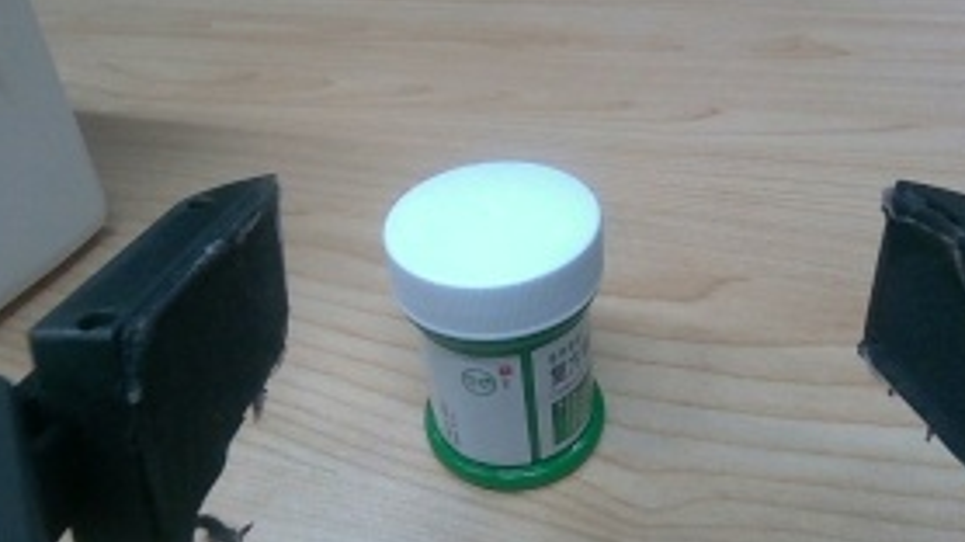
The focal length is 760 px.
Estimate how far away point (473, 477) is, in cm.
15.4
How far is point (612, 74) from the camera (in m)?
0.32
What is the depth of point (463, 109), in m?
0.30
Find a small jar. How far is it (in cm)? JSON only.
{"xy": [494, 255], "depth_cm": 13.4}
